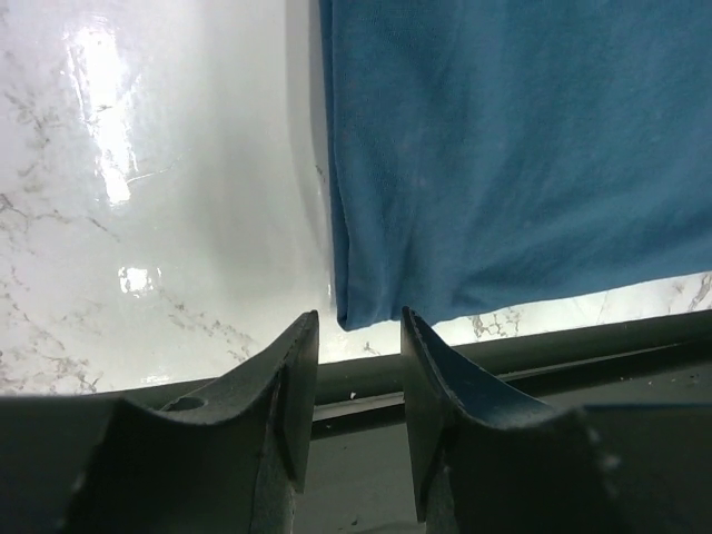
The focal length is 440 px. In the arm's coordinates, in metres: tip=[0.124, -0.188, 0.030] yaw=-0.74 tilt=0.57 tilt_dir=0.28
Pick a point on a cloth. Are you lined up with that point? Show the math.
Cloth: pixel (520, 145)
Going straight down, the gripper lands at: (341, 298)
Error right in the picture ≈ 0.067 m
Error up in the picture ≈ 0.054 m
Picture right, in the arm's axes = (cos(yaw), sin(yaw)) = (cos(-0.74), sin(-0.74)) = (0.738, -0.674)
Picture up, in the arm's axes = (-sin(yaw), cos(yaw)) = (0.674, 0.738)
Move = error right × picture right + error up × picture up = 0.067 × (0.738, -0.674) + 0.054 × (0.674, 0.738) = (0.086, -0.005) m
Target = tip + move = (0.124, -0.188) + (0.086, -0.005) = (0.210, -0.193) m
Distance to move = √(0.086² + (-0.005)²) = 0.086 m
Lined up (within 0.02 m)? 0.086 ≥ 0.02, so no
